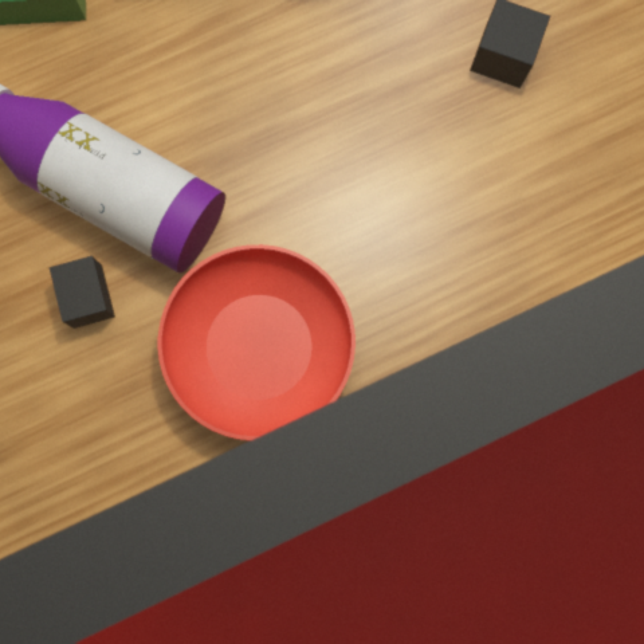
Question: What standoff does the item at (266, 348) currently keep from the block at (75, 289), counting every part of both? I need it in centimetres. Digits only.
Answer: 2.9

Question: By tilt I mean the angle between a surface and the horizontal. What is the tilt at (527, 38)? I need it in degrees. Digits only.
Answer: 0

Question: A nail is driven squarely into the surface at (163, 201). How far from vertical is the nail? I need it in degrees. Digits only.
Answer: 0

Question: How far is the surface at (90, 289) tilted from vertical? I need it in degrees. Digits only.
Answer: 90

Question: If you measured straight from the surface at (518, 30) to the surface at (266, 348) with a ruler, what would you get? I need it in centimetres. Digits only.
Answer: 20.8

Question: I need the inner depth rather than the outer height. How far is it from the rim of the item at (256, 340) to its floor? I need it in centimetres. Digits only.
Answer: 2.3

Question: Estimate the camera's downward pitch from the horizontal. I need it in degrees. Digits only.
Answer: 81

